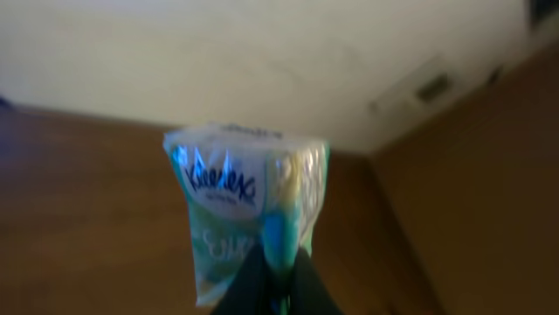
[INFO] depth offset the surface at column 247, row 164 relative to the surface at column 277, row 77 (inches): -10.0
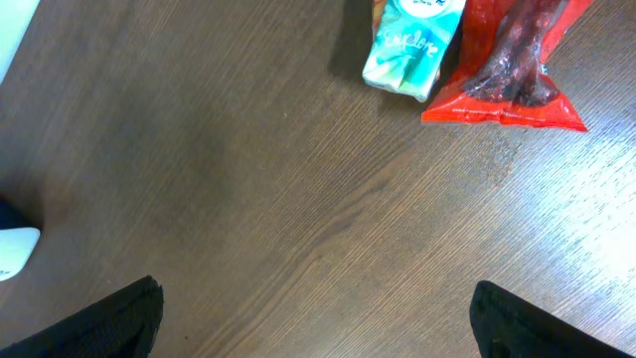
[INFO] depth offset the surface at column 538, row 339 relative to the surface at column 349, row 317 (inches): -10.0
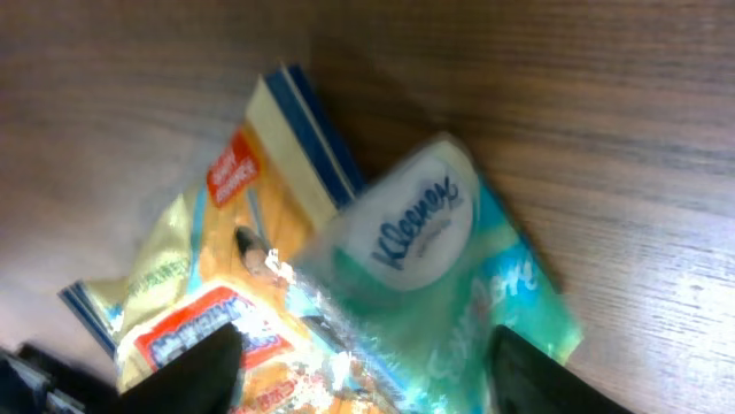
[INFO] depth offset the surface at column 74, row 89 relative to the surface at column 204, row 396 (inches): 4.2
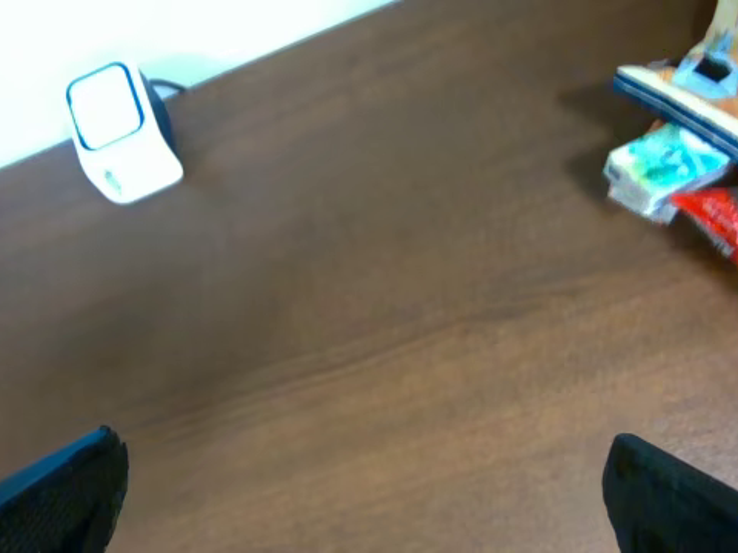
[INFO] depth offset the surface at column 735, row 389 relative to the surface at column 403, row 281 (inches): -3.6
